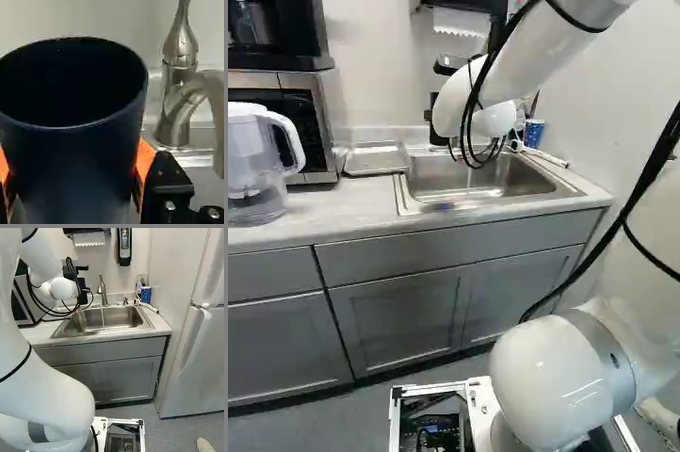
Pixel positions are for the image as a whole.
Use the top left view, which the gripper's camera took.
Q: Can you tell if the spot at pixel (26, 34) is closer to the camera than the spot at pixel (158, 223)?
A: no
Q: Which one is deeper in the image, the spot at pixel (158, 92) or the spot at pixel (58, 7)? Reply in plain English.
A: The spot at pixel (158, 92).
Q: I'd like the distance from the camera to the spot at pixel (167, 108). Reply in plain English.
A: The spot at pixel (167, 108) sits about 0.410 m away.
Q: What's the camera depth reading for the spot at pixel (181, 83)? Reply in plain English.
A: I'd estimate 0.377 m.
